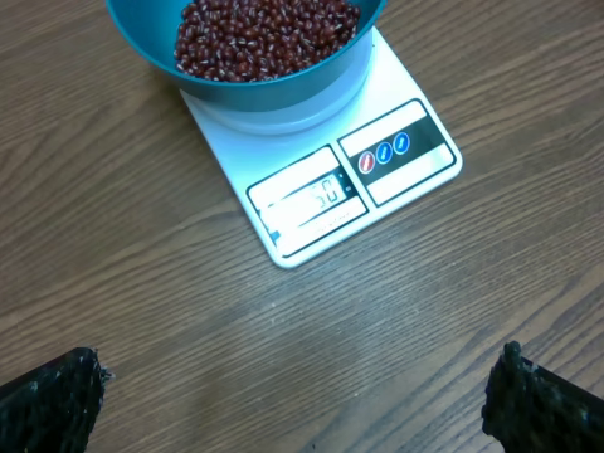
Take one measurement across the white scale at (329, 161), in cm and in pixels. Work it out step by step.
Real size ≈ 15.1 cm
Edges: (232, 184), (416, 83)
Size in pixels = √((416 − 232)² + (184 − 83)²) = 210 px
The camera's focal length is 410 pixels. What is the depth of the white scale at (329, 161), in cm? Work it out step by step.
Depth = focal length × real size ÷ size in pixels = 410 × 15.1 ÷ 210 = 29.5 cm
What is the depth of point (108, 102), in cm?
32.6
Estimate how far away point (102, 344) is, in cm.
28.0
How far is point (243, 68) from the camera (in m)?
0.263
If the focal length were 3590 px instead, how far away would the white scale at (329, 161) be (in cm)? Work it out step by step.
Depth = focal length × real size ÷ size in pixels = 3590 × 15.1 ÷ 210 = 258.1 cm
